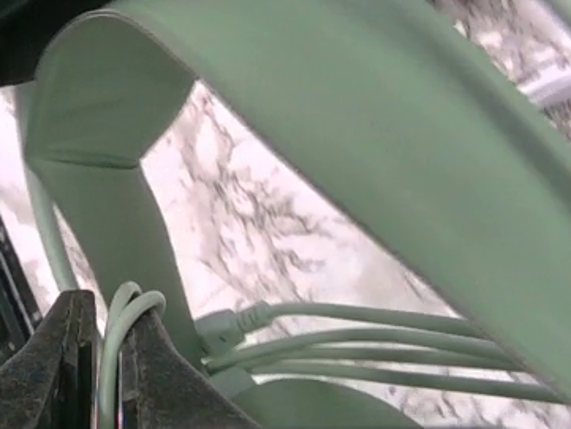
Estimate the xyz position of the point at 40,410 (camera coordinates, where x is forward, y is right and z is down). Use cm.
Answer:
(7.8, -2.9, 2.4)

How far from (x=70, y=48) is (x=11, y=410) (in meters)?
0.081

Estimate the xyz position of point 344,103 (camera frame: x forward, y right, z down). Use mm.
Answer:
(110, 8, -17)

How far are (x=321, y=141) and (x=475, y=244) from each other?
0.026 m

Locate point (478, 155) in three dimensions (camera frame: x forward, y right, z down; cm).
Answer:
(10.9, 2.7, -0.9)

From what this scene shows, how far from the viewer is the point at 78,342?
105mm

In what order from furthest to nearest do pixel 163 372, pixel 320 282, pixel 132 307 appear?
pixel 320 282 → pixel 132 307 → pixel 163 372

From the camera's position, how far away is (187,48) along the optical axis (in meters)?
0.111

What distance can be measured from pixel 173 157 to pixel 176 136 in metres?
0.018

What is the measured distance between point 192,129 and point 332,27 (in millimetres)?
453

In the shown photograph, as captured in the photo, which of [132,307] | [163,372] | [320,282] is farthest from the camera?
[320,282]

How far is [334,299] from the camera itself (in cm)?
49.7

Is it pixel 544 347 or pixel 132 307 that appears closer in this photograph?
pixel 544 347

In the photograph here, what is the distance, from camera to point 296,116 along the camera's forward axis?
0.355 ft

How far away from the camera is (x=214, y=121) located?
558 mm

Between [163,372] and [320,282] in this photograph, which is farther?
[320,282]

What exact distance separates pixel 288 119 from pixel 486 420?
0.395 m

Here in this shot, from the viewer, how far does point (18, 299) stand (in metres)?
0.562

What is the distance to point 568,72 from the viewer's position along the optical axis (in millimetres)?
466

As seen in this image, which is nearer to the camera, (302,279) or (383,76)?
(383,76)

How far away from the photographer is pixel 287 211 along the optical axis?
0.523m

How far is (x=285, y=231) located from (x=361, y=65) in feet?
1.338

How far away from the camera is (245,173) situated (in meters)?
0.539
